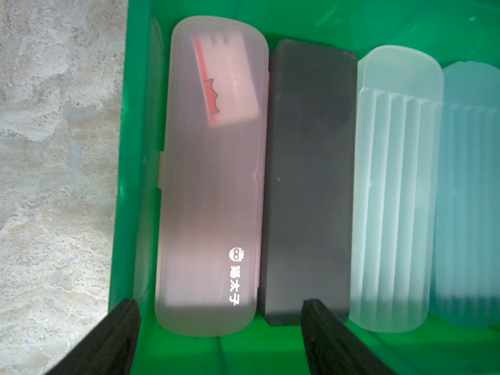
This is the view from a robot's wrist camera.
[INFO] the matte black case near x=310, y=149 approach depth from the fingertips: 88 millimeters
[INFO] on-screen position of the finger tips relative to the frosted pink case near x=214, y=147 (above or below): below
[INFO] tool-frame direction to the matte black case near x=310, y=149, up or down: up
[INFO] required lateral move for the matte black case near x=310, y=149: right
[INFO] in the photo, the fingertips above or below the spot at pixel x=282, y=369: above
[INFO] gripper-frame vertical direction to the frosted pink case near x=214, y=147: up
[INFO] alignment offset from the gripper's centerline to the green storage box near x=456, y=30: right: 169 millimeters / up: 115 millimeters
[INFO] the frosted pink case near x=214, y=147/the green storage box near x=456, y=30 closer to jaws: the frosted pink case
